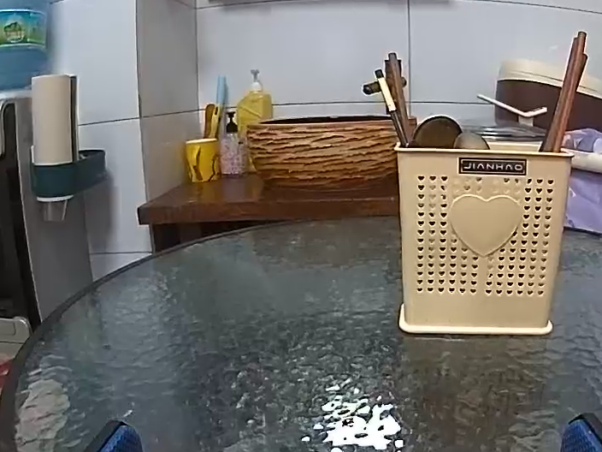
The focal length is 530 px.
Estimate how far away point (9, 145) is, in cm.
77.8
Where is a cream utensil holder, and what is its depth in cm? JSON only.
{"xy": [483, 246], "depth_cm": 41.2}
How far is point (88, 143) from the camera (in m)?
1.039
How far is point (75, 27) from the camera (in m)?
0.954
